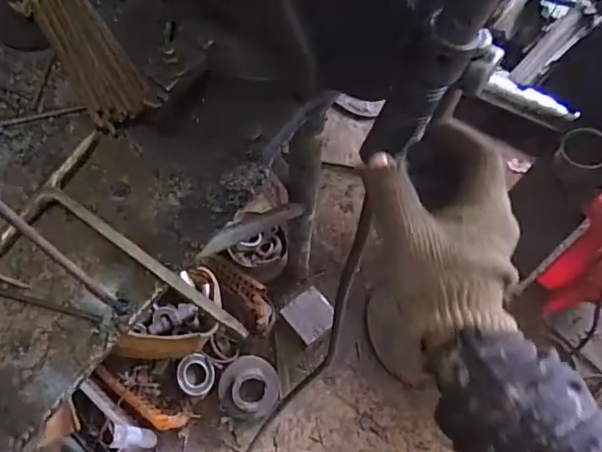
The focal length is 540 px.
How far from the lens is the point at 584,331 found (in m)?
1.31

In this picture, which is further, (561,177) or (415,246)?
(561,177)

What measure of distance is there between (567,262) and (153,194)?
3.474ft

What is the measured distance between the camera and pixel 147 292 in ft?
1.38

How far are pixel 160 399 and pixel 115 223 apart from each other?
0.82 m

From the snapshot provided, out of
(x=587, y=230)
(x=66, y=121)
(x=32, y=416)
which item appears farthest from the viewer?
(x=587, y=230)

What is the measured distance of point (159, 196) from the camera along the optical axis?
0.46m

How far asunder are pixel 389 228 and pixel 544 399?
0.13m

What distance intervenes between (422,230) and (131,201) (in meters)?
0.25

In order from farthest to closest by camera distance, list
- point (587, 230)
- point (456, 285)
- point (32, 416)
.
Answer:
point (587, 230), point (32, 416), point (456, 285)

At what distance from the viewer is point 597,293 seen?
1.22 metres

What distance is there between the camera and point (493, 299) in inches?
13.61

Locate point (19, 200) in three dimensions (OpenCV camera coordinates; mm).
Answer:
(-247, -22, 455)

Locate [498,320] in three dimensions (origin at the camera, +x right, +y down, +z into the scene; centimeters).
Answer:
(12.0, 5.8, 34.9)

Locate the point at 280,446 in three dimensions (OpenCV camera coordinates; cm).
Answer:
(-4.8, 49.2, 121.4)

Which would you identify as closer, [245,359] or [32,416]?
[32,416]

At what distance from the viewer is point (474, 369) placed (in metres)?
0.33

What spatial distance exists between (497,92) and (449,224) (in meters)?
1.31

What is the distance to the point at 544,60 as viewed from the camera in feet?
3.59

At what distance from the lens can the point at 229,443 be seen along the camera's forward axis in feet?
3.91

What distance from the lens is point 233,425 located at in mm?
1199

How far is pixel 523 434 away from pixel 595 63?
3.576 ft

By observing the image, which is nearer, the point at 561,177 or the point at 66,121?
the point at 66,121
